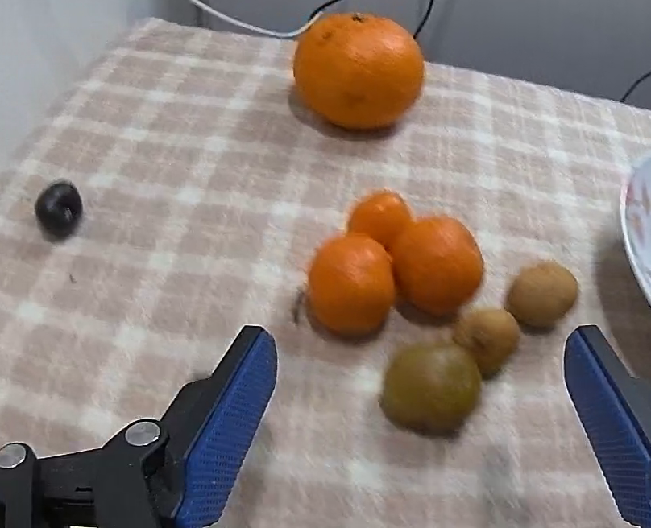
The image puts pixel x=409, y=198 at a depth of 243 millimetres.
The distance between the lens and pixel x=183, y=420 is 90 millimetres.
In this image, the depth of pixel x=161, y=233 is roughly 219 millimetres.
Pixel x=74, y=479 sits 76 millimetres from the camera.
